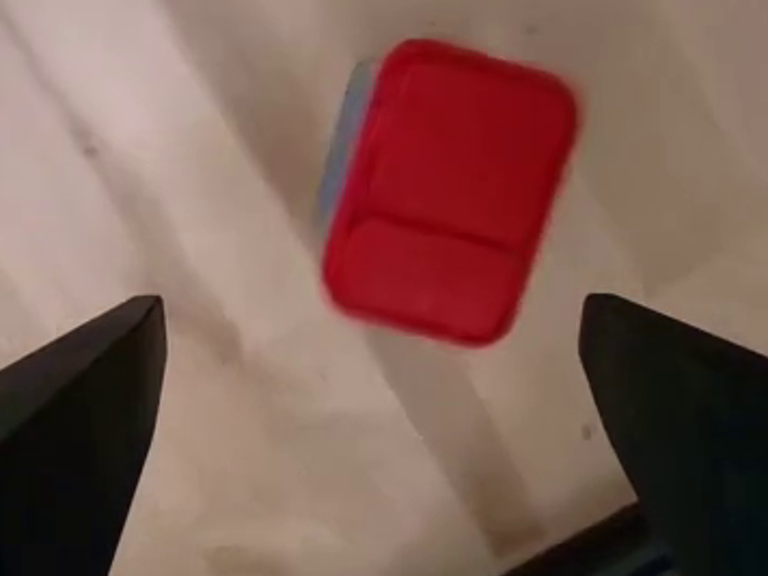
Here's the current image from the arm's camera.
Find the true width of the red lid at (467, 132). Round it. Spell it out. four centimetres
